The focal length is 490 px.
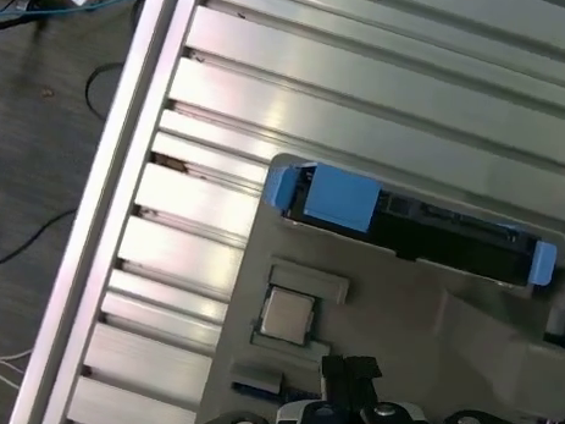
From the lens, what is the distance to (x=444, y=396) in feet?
1.091

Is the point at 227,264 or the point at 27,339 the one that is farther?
the point at 27,339

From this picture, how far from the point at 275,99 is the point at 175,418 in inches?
9.38

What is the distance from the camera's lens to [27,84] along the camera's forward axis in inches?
48.34

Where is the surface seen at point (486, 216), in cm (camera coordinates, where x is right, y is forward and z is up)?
(14.6, 33.8, -0.4)

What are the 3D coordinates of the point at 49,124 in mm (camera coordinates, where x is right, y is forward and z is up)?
(-578, 1229, 219)

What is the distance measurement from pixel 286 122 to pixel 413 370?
0.196 m

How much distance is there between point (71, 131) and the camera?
122.8 centimetres

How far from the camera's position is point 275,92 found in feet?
1.145

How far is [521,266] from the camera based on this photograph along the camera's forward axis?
18.7 centimetres

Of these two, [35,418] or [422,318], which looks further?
[35,418]

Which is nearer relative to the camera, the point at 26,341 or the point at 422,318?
the point at 422,318

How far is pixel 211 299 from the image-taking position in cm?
35.2

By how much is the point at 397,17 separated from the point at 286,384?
10.76 inches

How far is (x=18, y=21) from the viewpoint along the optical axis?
3.866ft

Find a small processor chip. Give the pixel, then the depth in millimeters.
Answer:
[287, 315], 331 millimeters

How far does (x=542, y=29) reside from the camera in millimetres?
336

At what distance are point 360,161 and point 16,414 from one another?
30.4cm
